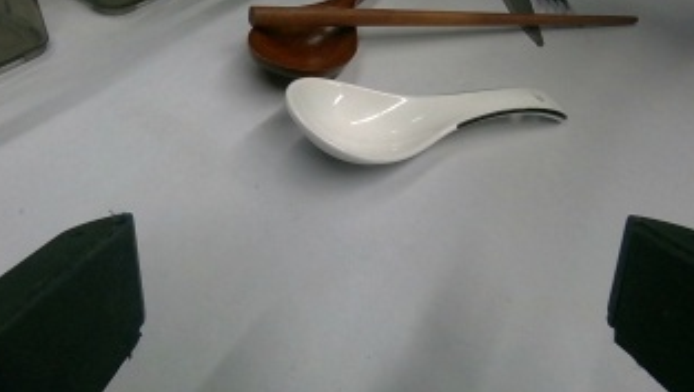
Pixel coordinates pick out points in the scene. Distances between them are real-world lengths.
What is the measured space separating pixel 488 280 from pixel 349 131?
68 mm

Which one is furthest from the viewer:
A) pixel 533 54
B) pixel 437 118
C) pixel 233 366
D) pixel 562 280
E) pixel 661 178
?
pixel 533 54

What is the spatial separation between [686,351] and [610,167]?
0.157m

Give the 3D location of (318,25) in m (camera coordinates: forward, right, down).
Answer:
(0.207, -0.013, -0.073)

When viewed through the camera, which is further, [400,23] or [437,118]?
[400,23]

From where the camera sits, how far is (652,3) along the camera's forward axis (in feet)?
1.105

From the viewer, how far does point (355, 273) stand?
0.491 ft

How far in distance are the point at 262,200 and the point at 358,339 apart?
0.183ft

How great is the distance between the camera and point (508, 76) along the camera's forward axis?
0.787ft

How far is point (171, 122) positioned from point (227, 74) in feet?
0.119

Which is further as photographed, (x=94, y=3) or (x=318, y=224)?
(x=94, y=3)

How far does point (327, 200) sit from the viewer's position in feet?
0.544

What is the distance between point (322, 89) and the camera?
173mm

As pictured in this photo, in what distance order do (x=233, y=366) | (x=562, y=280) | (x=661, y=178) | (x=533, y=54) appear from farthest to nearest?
(x=533, y=54), (x=661, y=178), (x=562, y=280), (x=233, y=366)

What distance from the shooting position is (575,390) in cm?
13.9

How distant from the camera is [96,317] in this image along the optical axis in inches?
2.76

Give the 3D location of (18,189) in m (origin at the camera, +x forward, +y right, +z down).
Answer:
(0.144, -0.101, -0.002)

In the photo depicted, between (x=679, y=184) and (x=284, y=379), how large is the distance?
0.190 m

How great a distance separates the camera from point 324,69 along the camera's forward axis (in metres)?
0.192

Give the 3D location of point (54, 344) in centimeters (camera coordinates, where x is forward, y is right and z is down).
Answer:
(6.1, -3.8, 1.9)

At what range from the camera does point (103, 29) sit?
0.656 ft

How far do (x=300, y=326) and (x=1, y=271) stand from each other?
83 mm

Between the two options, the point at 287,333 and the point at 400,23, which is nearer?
the point at 287,333
